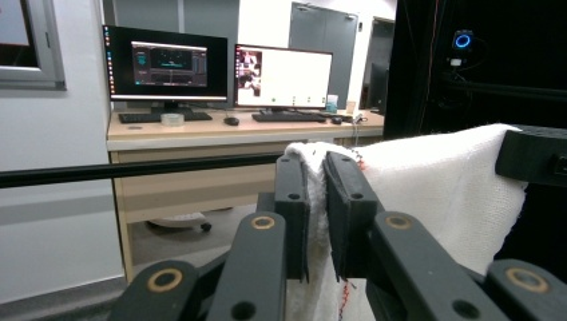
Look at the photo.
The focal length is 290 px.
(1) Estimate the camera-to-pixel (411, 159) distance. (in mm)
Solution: 130 mm
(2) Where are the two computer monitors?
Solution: The two monitors are next to each other on the desk.
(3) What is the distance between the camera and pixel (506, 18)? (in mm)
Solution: 1196 mm
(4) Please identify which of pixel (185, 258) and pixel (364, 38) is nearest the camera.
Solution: Pixel (185, 258)
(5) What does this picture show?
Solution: A dark robot gripper is holding a white cloth in a room, with two computer monitors on a desk in the background.
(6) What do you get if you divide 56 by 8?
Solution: Dividing 56 by 8 gives 7.
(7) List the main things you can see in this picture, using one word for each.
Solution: Gripper, cloth, desk, monitors, keyboards, mouse, tape, door, window, wall
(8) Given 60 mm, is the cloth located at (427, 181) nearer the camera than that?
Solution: Nope
